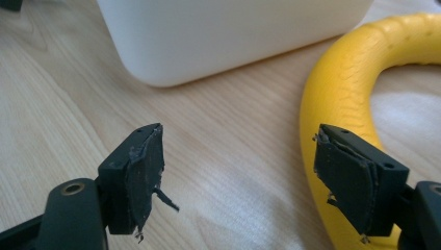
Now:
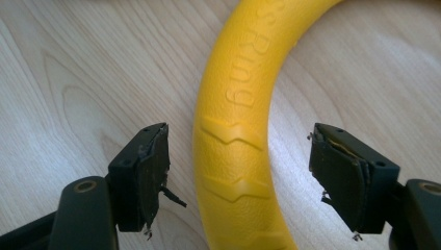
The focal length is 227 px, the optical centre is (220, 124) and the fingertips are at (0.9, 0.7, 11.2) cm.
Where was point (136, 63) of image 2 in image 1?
[218, 139]
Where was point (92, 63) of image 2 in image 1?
[174, 144]
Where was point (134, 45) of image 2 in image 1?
[213, 124]
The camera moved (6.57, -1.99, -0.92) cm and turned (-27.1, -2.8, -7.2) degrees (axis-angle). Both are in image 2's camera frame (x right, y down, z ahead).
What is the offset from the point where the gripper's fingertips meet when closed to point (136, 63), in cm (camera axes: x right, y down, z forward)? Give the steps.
In image 1: (218, 139)
Lens distortion: small
Corrected for the turn = (218, 139) rotated by (27.1, 2.8, 7.2) degrees = (235, 27)
Shift in x = 235 − 136 = 99 px
Pixels from centre = 235 − 220 = 15 px
Depth = (focal length × move right − pixels from centre × move ahead) / shift = (227 × 6.57 − 15 × (-0.92)) / 99 = (1491.39 − (-13.8)) / 99 = 1505.19 / 99 = 15.2 cm
Right of the camera = (x − centre x) × depth / focal length = (136 − 220) × 15.2 / 227 = -5.6 cm
Down from the camera = (y − centre y) × depth / focal length = (63 − 124) × 15.2 / 227 = -4.1 cm
From the fingertips = (right, down, depth) − fingertips = (-5.6, -4.1, 15.2) − (0.9, 0.7, 11.2) = (-6.5, -4.8, 4.0) cm
Between the fingers? no
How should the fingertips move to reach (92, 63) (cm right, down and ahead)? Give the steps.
In image 1: (174, 144)
Lens distortion: small
Corrected for the turn = (174, 144) rotated by (27.1, 2.8, 7.2) degrees = (187, 27)
Shift in x = 187 − 92 = 95 px
Pixels from centre = 187 − 220 = -33 px
Depth = (focal length × move right − pixels from centre × move ahead) / shift = (227 × 6.57 − (-33) × (-0.92)) / 95 = (1491.39 − 30.36) / 95 = 1461.03 / 95 = 15.4 cm
Right of the camera = (x − centre x) × depth / focal length = (92 − 220) × 15.4 / 227 = -8.7 cm
Down from the camera = (y − centre y) × depth / focal length = (63 − 124) × 15.4 / 227 = -4.1 cm
From the fingertips = (right, down, depth) − fingertips = (-8.7, -4.1, 15.4) − (0.9, 0.7, 11.2) = (-9.6, -4.8, 4.2) cm
Between the fingers? no
